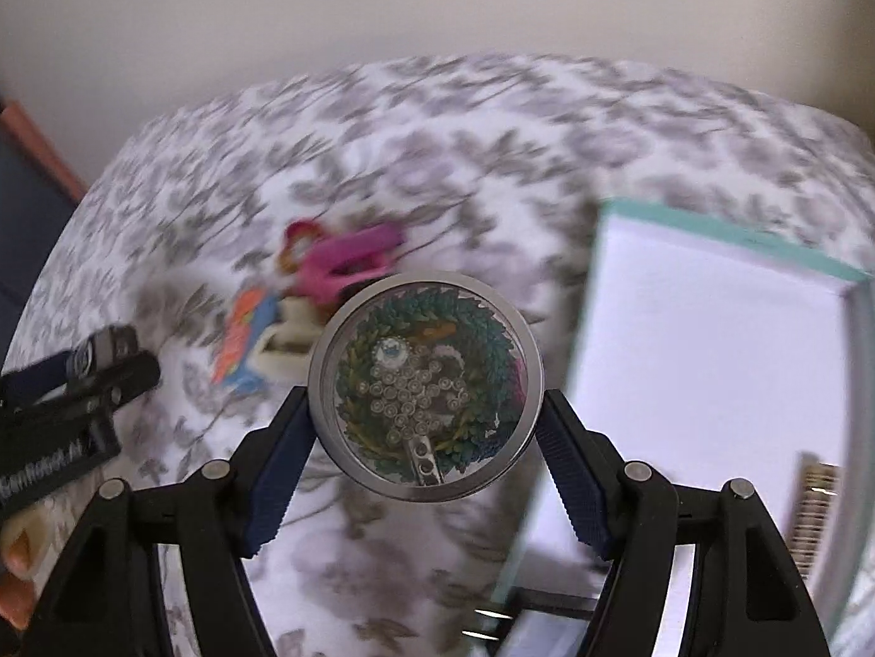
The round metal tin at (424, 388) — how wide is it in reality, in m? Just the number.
0.066
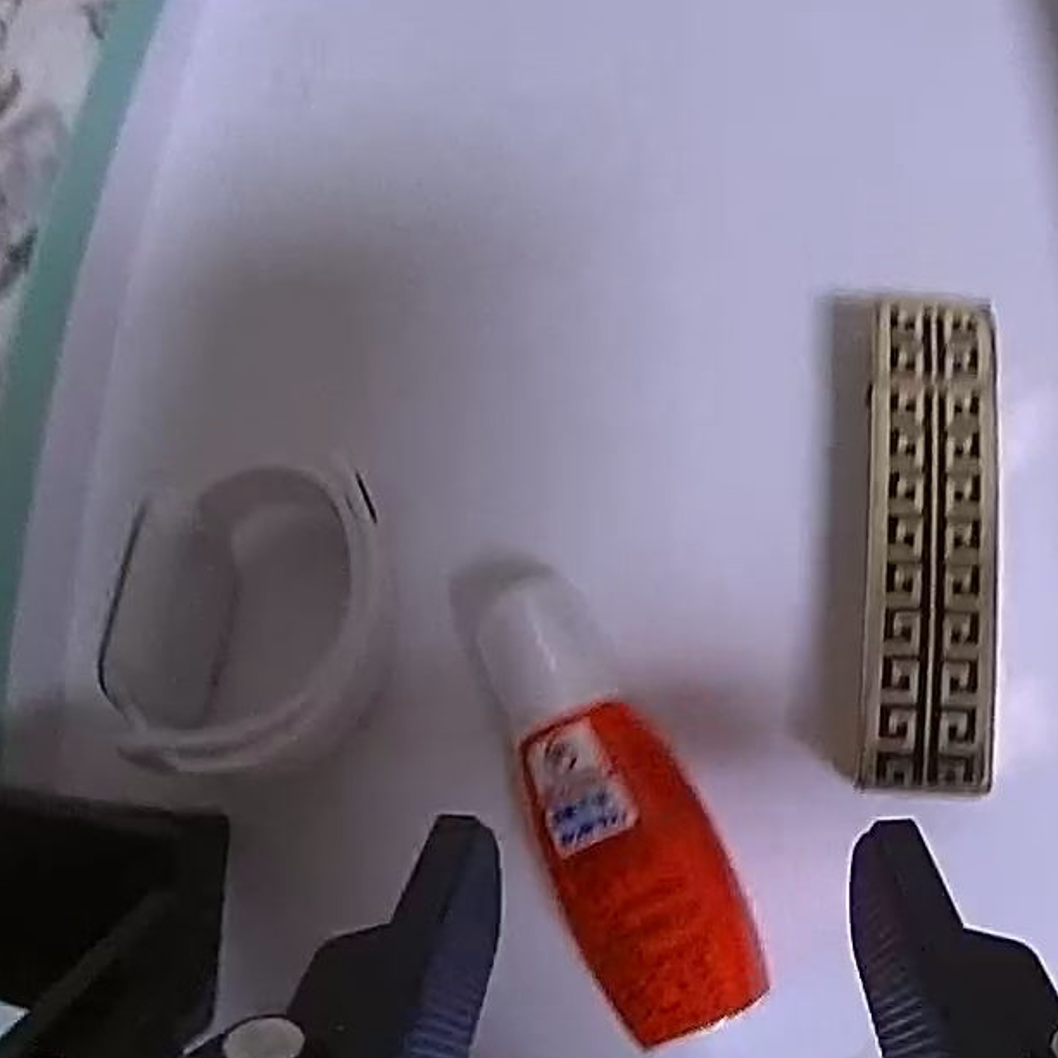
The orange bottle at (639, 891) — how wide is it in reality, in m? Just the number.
0.026
